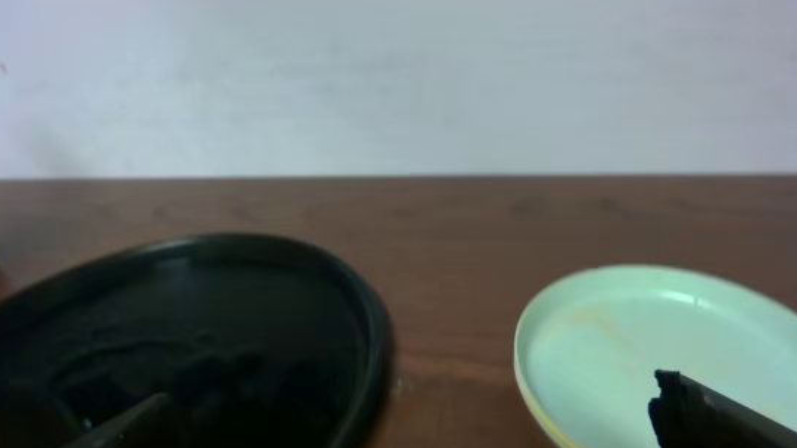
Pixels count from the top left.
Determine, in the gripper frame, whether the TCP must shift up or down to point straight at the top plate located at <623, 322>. down
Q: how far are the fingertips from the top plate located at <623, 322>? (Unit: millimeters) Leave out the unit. 301
